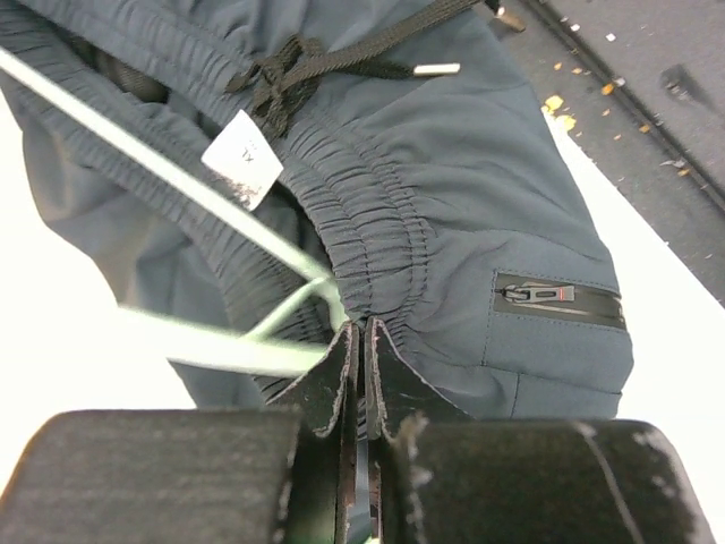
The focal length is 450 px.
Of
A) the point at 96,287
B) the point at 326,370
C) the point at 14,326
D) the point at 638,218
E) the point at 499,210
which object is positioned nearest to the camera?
the point at 326,370

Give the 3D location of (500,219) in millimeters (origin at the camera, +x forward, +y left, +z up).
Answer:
(180, -53, 22)

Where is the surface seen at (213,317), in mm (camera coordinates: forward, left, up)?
(270, 95, -27)

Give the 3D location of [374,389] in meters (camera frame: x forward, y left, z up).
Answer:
(0.089, -0.001, -0.023)

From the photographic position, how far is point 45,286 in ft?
1.261

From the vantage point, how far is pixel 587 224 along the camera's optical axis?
0.186 meters

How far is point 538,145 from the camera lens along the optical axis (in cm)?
18.7

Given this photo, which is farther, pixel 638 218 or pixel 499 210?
pixel 638 218

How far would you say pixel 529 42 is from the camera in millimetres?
204

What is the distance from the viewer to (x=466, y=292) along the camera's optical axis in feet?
0.569

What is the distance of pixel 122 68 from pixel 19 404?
1.306 feet

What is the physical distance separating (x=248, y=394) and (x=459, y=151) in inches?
8.89

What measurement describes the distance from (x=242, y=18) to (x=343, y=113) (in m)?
0.067

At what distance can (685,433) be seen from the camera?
0.719 ft

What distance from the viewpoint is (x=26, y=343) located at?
16.59 inches

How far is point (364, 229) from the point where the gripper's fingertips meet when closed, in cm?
4.4

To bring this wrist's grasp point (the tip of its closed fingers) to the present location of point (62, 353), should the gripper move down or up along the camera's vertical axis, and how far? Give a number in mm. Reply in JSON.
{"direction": "down", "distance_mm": 54}

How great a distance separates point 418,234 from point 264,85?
4.16 inches

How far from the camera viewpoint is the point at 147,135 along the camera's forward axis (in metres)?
0.229

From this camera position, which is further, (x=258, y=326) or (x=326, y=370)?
(x=258, y=326)

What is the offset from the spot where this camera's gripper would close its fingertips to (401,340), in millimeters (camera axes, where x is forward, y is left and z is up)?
(25, -15, -8)

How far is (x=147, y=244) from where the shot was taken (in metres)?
0.260

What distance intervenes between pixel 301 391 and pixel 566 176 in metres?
0.154

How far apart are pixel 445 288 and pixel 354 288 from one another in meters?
0.037

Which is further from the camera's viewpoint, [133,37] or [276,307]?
[133,37]

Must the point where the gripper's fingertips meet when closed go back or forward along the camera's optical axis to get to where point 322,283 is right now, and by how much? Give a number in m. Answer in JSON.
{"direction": "forward", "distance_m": 0.045}

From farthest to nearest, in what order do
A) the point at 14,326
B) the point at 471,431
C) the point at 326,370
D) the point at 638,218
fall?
the point at 14,326, the point at 638,218, the point at 326,370, the point at 471,431
